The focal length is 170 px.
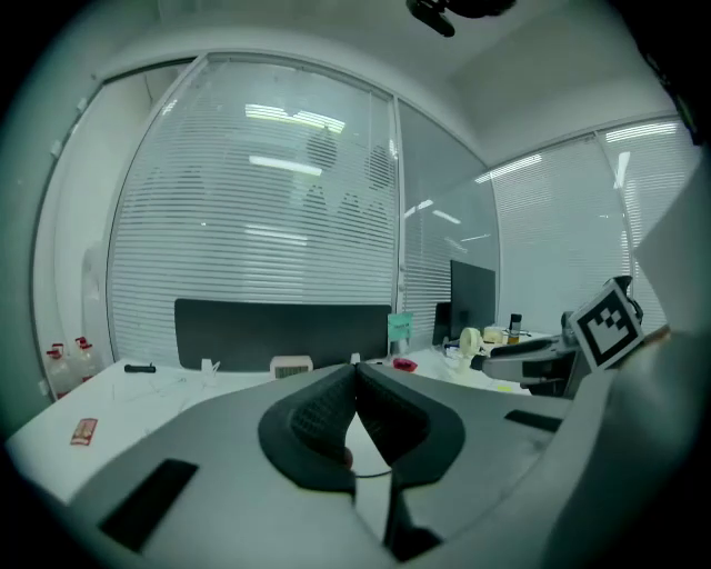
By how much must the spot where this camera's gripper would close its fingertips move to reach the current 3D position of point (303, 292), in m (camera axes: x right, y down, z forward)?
(-0.201, -0.012, 0.523)

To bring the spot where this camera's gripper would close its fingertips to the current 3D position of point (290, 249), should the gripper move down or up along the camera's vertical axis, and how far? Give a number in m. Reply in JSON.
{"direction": "up", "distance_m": 0.179}

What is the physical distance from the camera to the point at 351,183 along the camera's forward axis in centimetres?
71.2

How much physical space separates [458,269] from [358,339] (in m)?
0.58

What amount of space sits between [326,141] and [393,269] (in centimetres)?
70.3

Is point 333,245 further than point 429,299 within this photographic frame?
No

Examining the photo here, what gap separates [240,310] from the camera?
495mm

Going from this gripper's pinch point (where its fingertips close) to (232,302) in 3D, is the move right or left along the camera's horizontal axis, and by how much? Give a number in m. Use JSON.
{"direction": "left", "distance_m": 0.409}

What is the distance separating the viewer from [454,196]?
101.6 cm

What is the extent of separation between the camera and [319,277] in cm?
65.8

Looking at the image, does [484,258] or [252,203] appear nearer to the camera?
[252,203]

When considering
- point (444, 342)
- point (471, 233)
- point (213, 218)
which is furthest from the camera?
point (471, 233)

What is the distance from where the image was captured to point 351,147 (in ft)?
2.32

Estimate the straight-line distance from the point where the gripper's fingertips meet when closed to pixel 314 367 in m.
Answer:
0.58

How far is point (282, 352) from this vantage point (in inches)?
21.73

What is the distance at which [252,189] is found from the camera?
54.7 cm

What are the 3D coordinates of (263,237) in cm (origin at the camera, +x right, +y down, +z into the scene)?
(-33.6, -16.8, 57.3)

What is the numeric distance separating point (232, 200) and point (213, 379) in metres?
0.65

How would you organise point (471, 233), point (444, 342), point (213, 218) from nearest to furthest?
point (213, 218) < point (444, 342) < point (471, 233)

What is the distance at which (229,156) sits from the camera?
49.2 centimetres

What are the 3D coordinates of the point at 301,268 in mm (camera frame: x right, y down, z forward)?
(-202, -53, 630)

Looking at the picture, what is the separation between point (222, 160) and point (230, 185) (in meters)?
0.13

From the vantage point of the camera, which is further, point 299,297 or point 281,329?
point 299,297

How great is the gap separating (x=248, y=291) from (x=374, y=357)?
581 mm

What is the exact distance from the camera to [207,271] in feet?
1.60

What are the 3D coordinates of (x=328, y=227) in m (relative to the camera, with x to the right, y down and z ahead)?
(-0.106, -0.228, 0.672)

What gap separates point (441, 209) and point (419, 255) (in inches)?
15.33
